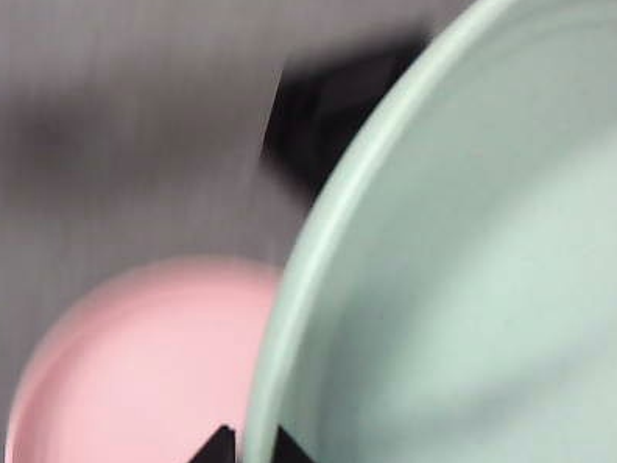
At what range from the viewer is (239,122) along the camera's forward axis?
1.685ft

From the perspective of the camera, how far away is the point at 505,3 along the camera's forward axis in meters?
0.12

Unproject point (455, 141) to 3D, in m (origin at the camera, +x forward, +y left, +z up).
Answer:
(0.148, -0.030, 0.018)

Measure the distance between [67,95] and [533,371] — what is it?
400 mm

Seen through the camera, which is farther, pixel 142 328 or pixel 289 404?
pixel 142 328

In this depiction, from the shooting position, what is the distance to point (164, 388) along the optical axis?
374mm

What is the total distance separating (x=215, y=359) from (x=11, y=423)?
117 mm

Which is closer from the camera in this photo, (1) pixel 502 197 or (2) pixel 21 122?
(1) pixel 502 197

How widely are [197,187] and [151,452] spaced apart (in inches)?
7.30

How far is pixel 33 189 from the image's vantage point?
17.18 inches

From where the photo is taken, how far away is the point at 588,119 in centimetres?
17.2

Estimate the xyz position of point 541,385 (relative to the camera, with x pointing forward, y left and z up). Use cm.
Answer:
(19.5, -6.3, -4.2)

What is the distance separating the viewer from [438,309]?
0.552 feet

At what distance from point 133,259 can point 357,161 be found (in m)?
0.34

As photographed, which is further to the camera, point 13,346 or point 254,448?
point 13,346

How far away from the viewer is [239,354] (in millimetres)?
396

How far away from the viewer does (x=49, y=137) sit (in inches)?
18.29
